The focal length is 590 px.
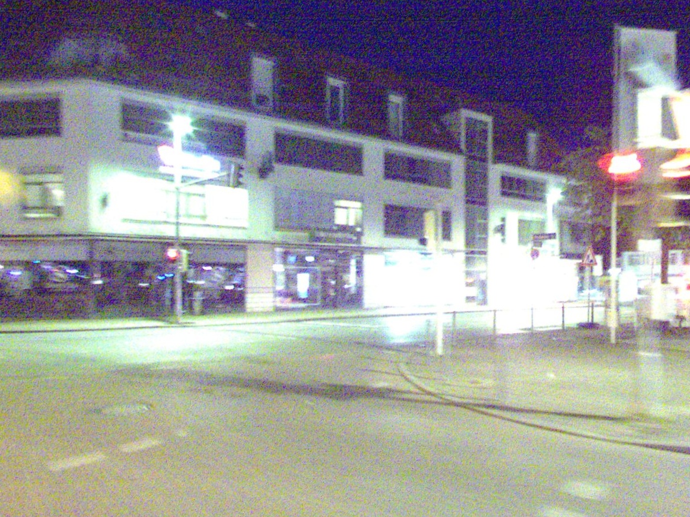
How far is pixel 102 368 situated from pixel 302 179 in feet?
72.8

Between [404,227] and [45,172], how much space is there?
19.9m

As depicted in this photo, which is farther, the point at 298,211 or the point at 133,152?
the point at 298,211

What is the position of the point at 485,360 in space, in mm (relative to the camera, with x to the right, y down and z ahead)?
(2956, 2096, 12162)

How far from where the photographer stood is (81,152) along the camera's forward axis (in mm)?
27162

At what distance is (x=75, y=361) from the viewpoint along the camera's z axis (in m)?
13.1

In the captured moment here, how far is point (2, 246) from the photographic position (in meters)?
28.0

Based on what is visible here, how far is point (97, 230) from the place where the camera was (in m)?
27.1

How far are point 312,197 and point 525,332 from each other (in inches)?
639

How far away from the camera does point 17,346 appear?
667 inches

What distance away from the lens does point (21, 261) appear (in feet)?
90.8

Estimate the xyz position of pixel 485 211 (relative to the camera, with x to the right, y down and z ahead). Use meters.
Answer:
(10.39, -3.33, 42.83)

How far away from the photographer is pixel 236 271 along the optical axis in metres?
34.3

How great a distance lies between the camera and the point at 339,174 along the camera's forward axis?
1379 inches

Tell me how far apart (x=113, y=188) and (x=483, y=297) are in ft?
86.2

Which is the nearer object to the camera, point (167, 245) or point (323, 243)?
point (167, 245)

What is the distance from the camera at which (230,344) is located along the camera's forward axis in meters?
16.8

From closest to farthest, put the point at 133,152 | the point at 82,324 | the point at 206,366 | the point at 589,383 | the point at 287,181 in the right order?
1. the point at 589,383
2. the point at 206,366
3. the point at 82,324
4. the point at 133,152
5. the point at 287,181

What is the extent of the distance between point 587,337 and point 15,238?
75.4ft

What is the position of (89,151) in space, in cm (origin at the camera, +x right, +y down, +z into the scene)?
(-1096, -449, 2708)

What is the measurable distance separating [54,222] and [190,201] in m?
5.83

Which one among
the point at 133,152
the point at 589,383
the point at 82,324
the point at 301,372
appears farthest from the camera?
the point at 133,152

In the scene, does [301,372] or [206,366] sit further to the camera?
[206,366]
